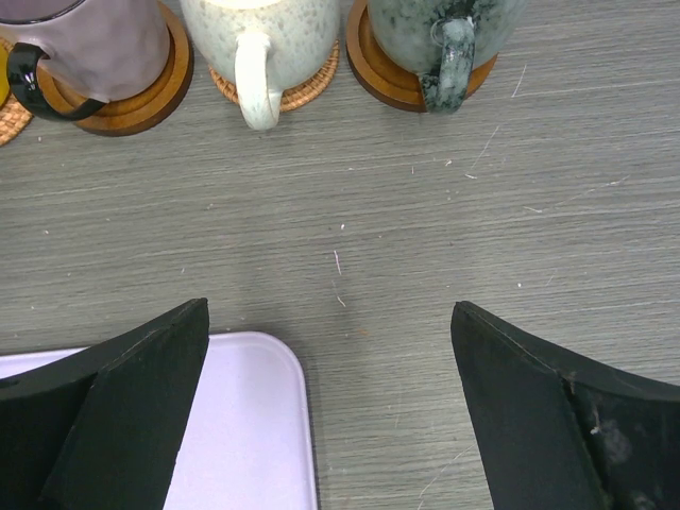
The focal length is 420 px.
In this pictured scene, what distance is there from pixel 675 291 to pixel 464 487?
0.189 m

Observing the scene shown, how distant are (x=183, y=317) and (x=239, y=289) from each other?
157 millimetres

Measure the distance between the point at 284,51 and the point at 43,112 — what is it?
138mm

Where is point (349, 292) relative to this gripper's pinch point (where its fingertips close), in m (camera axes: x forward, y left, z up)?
(0.130, -0.012, -0.004)

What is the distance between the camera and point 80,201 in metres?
0.294

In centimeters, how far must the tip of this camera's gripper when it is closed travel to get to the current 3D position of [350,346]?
13.2

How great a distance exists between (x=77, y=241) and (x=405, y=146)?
240 millimetres

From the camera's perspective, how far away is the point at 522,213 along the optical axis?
0.284 meters

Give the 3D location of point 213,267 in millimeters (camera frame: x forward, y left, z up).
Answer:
(285, 83, -5)

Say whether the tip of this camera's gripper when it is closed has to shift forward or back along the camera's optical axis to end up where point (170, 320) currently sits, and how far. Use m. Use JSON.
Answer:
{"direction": "back", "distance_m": 0.028}

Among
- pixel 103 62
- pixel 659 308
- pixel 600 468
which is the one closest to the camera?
pixel 600 468

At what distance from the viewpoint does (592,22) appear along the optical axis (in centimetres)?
30.3

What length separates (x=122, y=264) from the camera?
0.940 feet

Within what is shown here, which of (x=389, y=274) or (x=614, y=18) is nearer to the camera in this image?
(x=389, y=274)

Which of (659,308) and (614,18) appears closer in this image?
(659,308)

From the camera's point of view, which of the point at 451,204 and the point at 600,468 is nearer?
the point at 600,468

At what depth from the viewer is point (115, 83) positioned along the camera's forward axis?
26.8cm

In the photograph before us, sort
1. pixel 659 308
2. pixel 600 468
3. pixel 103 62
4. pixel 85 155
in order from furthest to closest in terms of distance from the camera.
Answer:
pixel 85 155
pixel 659 308
pixel 103 62
pixel 600 468

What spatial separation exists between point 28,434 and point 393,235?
0.794ft

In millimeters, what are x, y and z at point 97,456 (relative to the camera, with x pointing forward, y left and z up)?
(81, 46, -38)

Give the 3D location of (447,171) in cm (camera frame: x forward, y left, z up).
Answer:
(29.0, -7.9, 6.1)

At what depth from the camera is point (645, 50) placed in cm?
29.9

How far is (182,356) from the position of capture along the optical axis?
12.5cm

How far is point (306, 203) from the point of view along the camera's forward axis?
0.290 meters

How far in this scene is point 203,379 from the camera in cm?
27.1

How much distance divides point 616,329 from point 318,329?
0.644ft

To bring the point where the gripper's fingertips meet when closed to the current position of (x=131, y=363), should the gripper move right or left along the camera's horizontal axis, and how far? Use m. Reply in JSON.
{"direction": "left", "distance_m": 0.044}
